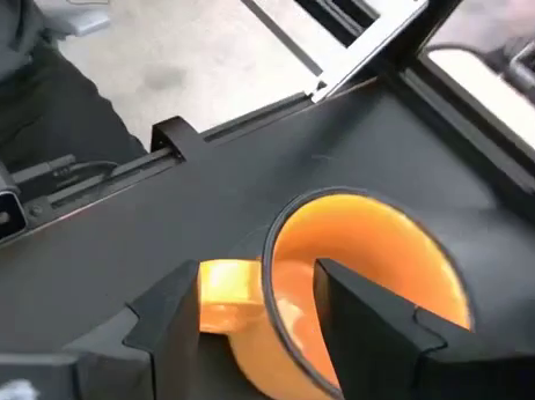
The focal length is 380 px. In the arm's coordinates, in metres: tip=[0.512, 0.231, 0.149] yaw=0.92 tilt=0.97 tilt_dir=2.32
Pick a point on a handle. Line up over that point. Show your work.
Handle: at (225, 288)
Going straight down, the gripper lands at: (184, 369)
Offset right in the picture ≈ 0.006 m
Offset up in the picture ≈ 0.021 m
Picture right, in the arm's axes = (cos(yaw), sin(yaw)) = (cos(0.92), sin(0.92)) = (0.606, 0.796)
Picture up, in the arm's axes = (-sin(yaw), cos(yaw)) = (-0.796, 0.606)
Move = offset right × picture right + offset up × picture up = 0.006 × (0.606, 0.796) + 0.021 × (-0.796, 0.606) = (-0.013, 0.018) m
Target = tip + move = (0.512, 0.231) + (-0.013, 0.018) = (0.499, 0.249) m
Distance to move = √((-0.013)² + 0.018²) = 0.022 m
Lined up before moving (within 0.02 m)? 0.022 ≥ 0.02, so no
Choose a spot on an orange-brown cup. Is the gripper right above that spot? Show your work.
Orange-brown cup: at (375, 241)
Going straight down, the gripper lands at: (184, 369)
Offset right in the picture ≈ 0.088 m
Offset up in the picture ≈ 0.053 m
Picture right, in the arm's axes = (cos(yaw), sin(yaw)) = (cos(0.92), sin(0.92)) = (0.606, 0.796)
Picture up, in the arm's axes = (-sin(yaw), cos(yaw)) = (-0.796, 0.606)
Move = offset right × picture right + offset up × picture up = 0.088 × (0.606, 0.796) + 0.053 × (-0.796, 0.606) = (0.011, 0.102) m
Target = tip + move = (0.512, 0.231) + (0.011, 0.102) = (0.523, 0.333) m
Distance to move = √(0.011² + 0.102²) = 0.103 m
Lined up (within 0.02 m)? 0.103 ≥ 0.02, so no
